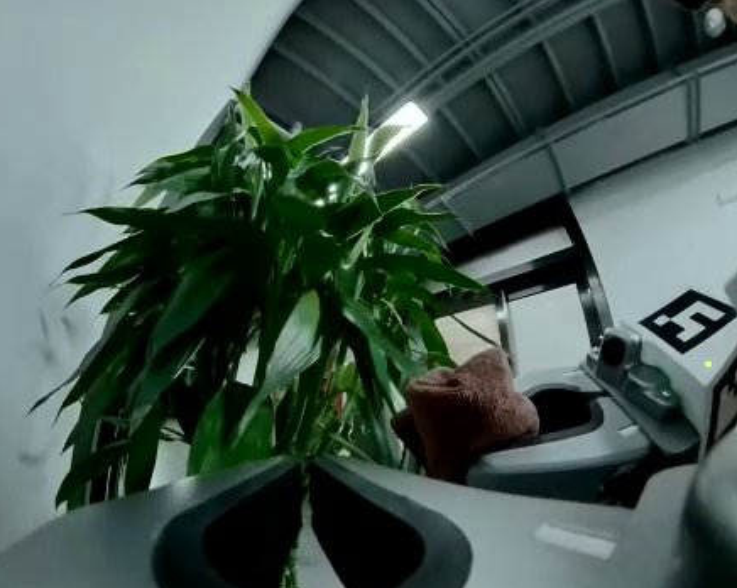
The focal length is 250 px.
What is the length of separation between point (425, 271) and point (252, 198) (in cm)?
25.8

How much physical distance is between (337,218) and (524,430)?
30.5 centimetres

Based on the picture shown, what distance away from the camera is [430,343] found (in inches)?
20.11

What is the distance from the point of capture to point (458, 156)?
2.198m

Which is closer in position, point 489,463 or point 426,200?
point 489,463

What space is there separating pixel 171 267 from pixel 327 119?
2.116 m

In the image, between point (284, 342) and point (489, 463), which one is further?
point (284, 342)

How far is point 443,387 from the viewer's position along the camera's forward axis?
0.361 feet

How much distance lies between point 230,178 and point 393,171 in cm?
233.6

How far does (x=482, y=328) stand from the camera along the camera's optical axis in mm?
2917

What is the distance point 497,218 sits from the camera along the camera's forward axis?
2.371 meters

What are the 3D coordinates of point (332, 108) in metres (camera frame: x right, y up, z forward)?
(-0.210, 1.433, 1.792)

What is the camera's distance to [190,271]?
7.91 inches

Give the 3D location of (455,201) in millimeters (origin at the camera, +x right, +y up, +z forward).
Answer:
(772, 807, 2260)

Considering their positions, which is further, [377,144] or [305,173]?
[377,144]

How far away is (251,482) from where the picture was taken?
0.063 meters

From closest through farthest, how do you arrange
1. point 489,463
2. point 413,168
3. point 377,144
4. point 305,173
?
point 489,463
point 305,173
point 377,144
point 413,168

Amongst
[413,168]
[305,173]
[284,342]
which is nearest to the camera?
[284,342]

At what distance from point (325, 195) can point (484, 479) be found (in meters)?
0.338

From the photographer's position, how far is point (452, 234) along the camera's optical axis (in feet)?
8.655

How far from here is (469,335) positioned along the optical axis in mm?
2999

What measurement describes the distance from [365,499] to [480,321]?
319.0 cm

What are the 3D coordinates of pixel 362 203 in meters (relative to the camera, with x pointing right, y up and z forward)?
(-0.005, 0.118, 0.334)
